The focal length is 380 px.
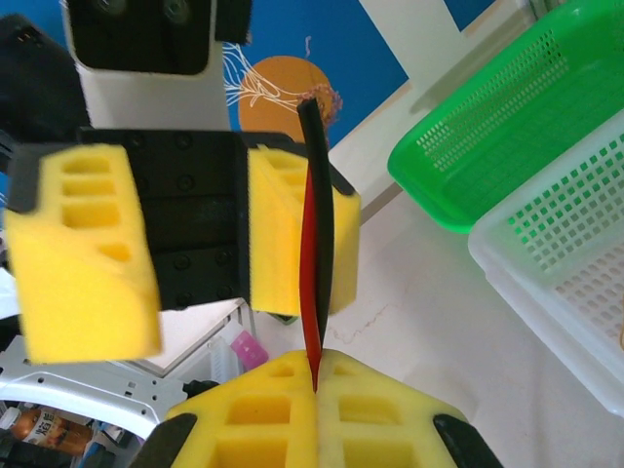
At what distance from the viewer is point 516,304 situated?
0.316 metres

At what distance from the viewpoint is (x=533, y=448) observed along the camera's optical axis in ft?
1.100

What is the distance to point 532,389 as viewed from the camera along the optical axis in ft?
1.195

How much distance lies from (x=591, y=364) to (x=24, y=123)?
358mm

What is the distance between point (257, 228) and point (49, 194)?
61 mm

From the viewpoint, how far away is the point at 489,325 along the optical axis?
431 millimetres

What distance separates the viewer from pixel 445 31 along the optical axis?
62.6 centimetres

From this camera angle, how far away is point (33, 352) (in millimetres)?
78

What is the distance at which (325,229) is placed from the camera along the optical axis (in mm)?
79

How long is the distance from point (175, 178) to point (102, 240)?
0.207ft

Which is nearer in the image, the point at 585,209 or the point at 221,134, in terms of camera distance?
the point at 221,134

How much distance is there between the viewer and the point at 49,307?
0.073 meters

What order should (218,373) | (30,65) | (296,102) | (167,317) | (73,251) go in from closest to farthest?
(73,251) < (30,65) < (296,102) < (218,373) < (167,317)

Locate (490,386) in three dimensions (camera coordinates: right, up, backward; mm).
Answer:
(185, -156, -390)

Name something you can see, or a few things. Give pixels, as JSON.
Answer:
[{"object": "red-and-black cable", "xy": [318, 244]}]

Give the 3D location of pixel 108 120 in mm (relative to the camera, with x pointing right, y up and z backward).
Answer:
(-70, 39, -131)

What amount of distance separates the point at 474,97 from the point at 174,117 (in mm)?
554

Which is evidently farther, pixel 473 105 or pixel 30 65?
pixel 473 105
